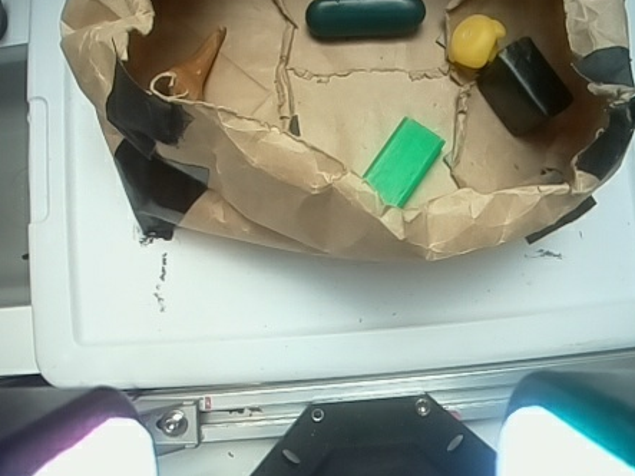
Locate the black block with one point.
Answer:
(525, 85)

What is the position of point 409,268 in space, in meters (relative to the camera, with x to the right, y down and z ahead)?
(0.058, 0.020, 0.302)

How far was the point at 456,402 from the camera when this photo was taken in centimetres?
29.4

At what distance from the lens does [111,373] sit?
0.969 feet

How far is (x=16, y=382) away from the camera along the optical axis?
31.3cm

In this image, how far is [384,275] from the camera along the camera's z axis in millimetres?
302

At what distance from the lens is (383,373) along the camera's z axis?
30.0 cm

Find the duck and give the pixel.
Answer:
(475, 37)

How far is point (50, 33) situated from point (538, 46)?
322mm

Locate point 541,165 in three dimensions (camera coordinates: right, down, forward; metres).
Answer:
(0.140, -0.045, 0.294)

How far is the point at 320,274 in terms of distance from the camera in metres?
0.30

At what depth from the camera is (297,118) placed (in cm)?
30.5

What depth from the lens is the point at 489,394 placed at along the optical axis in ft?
0.97
